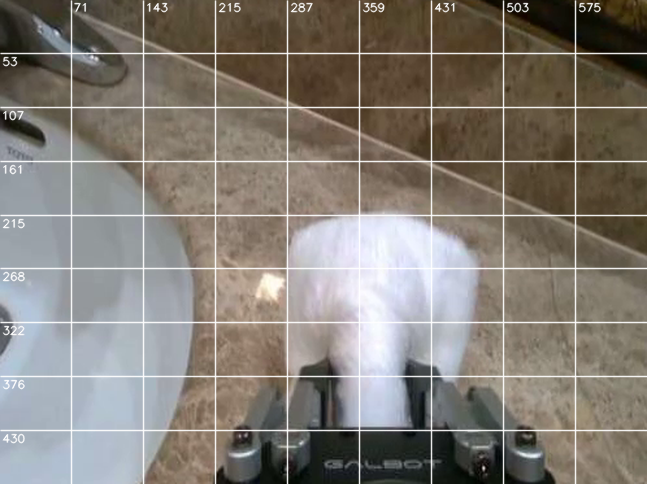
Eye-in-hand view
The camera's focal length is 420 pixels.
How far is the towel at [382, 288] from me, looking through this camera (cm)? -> 20.7 cm
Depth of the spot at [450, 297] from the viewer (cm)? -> 23.0 cm
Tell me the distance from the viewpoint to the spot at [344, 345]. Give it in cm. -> 18.8 cm
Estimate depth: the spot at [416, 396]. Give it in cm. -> 16.6 cm
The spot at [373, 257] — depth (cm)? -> 21.8 cm
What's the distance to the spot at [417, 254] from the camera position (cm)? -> 22.6 cm
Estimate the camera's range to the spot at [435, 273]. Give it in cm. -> 22.7 cm
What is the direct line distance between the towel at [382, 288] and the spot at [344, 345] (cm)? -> 3.3 cm
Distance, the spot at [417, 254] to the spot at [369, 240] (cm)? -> 2.7 cm
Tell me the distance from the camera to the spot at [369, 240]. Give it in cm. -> 22.3 cm
